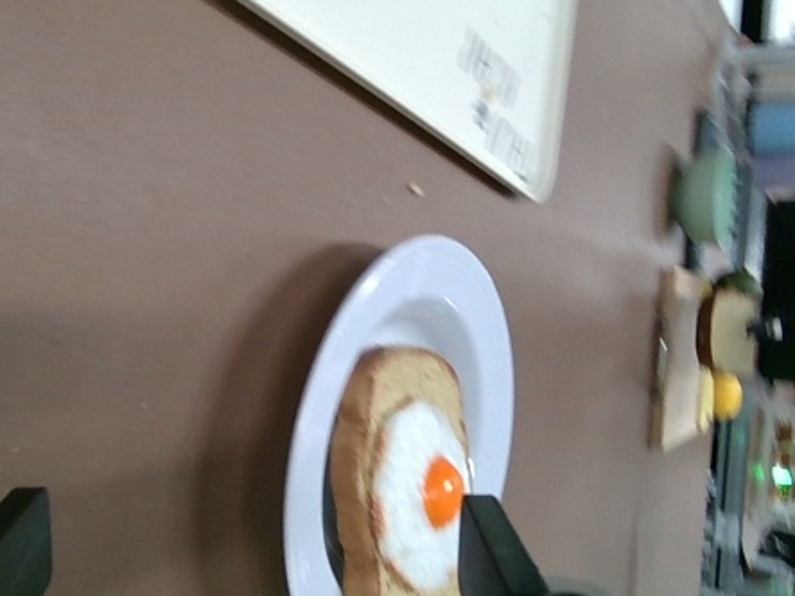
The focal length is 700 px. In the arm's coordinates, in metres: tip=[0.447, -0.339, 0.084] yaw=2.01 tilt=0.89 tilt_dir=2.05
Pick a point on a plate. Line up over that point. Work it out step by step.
Plate: at (428, 297)
Spot straight below the gripper: (47, 458)
Gap right in the image ≈ 0.201 m
Gap up in the image ≈ 0.035 m
Image right, in the arm's axes = (cos(yaw), sin(yaw)) = (cos(2.01), sin(2.01)) = (-0.425, 0.905)
Image up, in the arm's axes = (-sin(yaw), cos(yaw)) = (-0.905, -0.425)
Move = gap right × image right + gap up × image up = 0.201 × (-0.425, 0.905) + 0.035 × (-0.905, -0.425) = (-0.117, 0.167) m
Goal = tip + move = (0.447, -0.339) + (-0.117, 0.167) = (0.330, -0.172) m
Length of the move = √((-0.117)² + 0.167²) = 0.204 m
Lined up before moving (within 0.02 m)? 0.204 ≥ 0.02, so no
